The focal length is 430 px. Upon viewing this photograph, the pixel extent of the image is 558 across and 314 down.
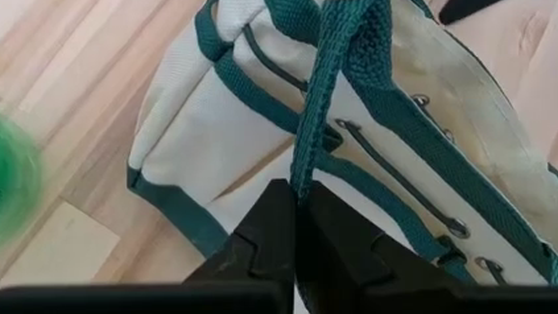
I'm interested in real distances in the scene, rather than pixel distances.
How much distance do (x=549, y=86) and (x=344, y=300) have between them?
34.3cm

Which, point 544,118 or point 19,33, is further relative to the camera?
point 544,118

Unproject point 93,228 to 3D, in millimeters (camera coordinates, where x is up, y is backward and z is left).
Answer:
(-43, -253, 112)

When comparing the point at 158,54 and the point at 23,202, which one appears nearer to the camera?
the point at 23,202

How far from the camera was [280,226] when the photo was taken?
0.260 ft

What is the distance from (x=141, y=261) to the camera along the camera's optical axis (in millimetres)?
256

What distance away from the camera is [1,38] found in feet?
0.854

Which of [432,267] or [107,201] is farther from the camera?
[107,201]

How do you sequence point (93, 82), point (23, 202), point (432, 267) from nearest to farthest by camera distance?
point (432, 267) < point (23, 202) < point (93, 82)

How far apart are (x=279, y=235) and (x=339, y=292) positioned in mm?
14

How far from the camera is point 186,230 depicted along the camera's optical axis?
0.249 m

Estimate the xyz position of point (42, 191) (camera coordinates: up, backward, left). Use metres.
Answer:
(-0.021, -0.251, 0.143)

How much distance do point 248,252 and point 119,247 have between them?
0.688 feet

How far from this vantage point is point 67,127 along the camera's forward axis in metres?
0.260

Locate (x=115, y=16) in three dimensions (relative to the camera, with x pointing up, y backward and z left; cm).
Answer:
(9.5, -27.8, 11.1)

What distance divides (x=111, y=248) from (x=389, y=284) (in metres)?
0.228

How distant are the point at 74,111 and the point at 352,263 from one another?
245 millimetres

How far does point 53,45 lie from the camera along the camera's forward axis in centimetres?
26.7

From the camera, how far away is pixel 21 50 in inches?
10.30

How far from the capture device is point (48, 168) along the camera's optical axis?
25.4 centimetres

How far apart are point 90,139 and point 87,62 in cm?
5.1

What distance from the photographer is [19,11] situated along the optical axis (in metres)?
0.265

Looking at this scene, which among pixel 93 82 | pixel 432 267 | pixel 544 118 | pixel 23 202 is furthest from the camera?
pixel 544 118
